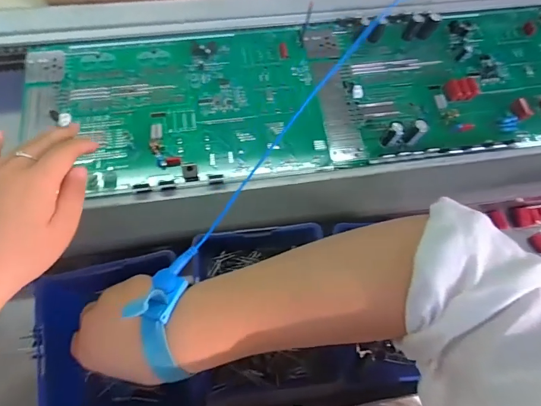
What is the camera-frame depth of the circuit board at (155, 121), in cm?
41.4
